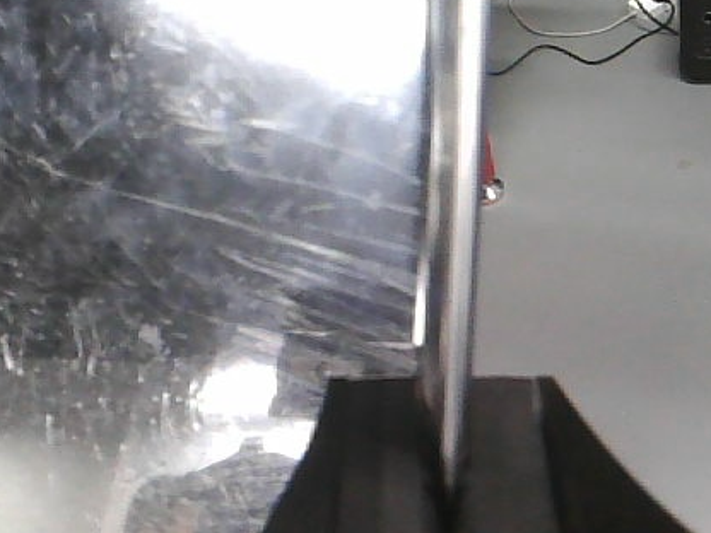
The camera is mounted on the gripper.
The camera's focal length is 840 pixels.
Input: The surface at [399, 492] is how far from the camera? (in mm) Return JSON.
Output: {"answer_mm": 96}
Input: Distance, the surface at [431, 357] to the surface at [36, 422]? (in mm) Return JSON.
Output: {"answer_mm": 139}
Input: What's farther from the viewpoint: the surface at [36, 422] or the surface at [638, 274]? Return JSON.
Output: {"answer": "surface at [638, 274]"}
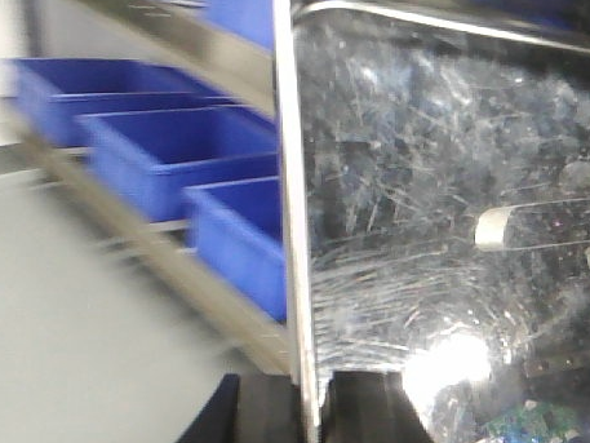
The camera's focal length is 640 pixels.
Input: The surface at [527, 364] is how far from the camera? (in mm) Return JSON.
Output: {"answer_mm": 203}
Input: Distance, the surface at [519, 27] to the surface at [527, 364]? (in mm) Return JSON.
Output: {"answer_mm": 115}
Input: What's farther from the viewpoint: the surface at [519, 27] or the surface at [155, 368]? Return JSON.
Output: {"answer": "surface at [155, 368]"}
